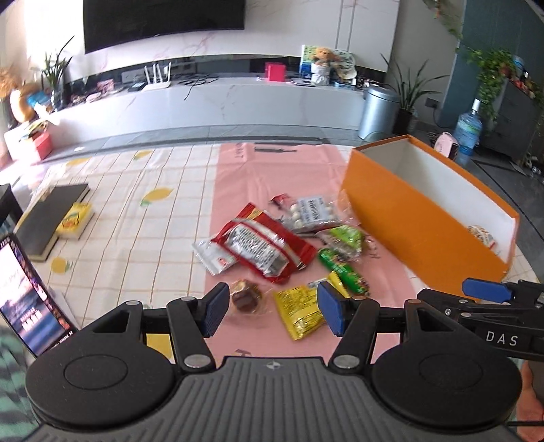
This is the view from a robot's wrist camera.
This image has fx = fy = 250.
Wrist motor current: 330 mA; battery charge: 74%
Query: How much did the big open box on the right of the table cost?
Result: I can't tell its price.
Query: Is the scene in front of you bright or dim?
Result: Bright
Query: how much farther is the metal bin at column 377, row 111 compared to the yellow packet at column 299, row 311
(Unit: cm)
Result: 122.1
Query: Depth estimate for the red bag at column 262, row 245, please. (Unit: cm)
Result: 32.1
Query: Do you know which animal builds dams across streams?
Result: The beaver.
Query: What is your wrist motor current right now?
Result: My wrist motor current is 330 mA.
Query: Let me know the depth of the brown sweet at column 245, row 298. (Unit: cm)
Result: 26.8
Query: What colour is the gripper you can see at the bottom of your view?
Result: The gripper is black.
